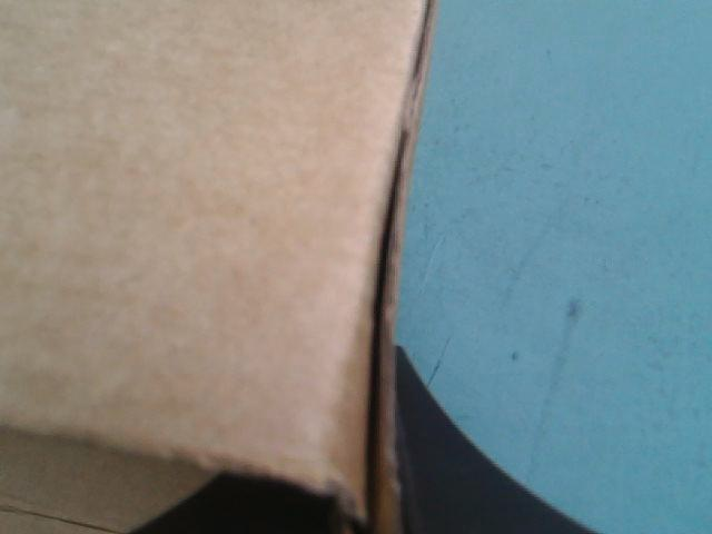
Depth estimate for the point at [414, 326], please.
Roughly 26.9 cm.
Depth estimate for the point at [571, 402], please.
Roughly 26.1 cm.
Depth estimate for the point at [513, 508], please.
Roughly 6.4 cm.
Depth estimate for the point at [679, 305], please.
Roughly 27.2 cm.
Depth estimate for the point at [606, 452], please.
Roughly 25.6 cm.
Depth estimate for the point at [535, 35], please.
Roughly 31.0 cm.
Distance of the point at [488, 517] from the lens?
Estimated at 6.2 cm.
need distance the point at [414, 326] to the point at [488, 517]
They're about 20.8 cm apart.
